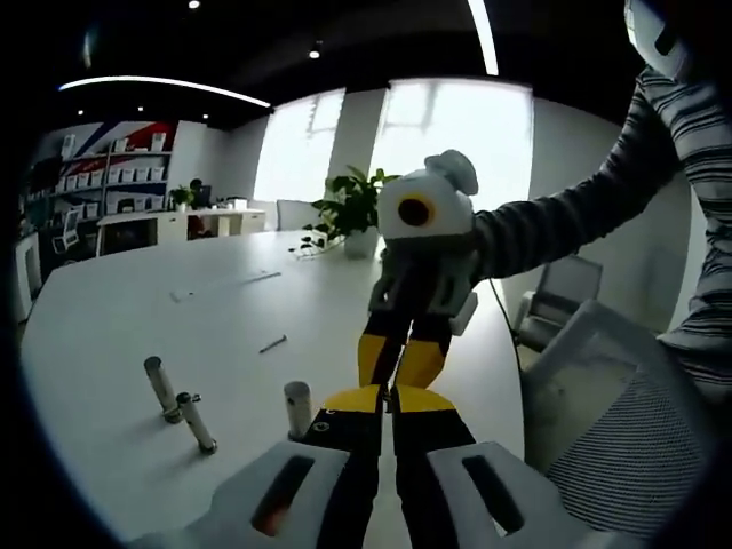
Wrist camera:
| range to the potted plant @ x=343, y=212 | 2.8 ft |
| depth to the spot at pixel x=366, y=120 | 8.5 ft |
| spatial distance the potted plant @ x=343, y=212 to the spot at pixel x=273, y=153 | 12.3 ft |
